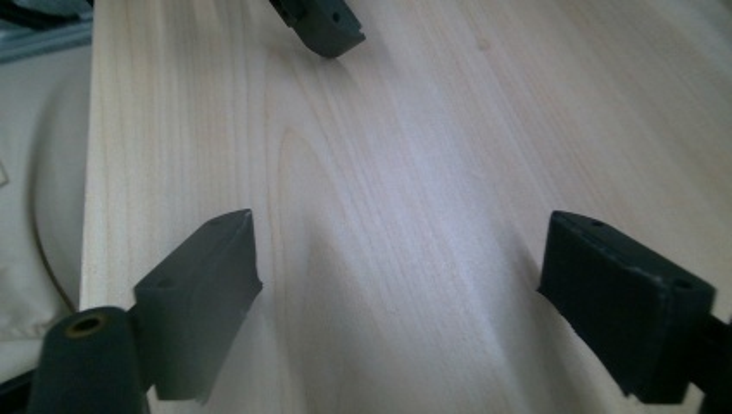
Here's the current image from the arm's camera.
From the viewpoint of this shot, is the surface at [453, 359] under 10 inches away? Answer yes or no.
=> Yes
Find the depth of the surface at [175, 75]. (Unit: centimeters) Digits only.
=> 14.5
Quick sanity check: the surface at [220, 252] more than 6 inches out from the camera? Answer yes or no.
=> No
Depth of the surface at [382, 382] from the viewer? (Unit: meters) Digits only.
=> 0.097
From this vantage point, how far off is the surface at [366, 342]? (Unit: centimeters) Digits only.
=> 10.1
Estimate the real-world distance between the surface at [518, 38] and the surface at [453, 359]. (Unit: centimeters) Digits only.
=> 12.2
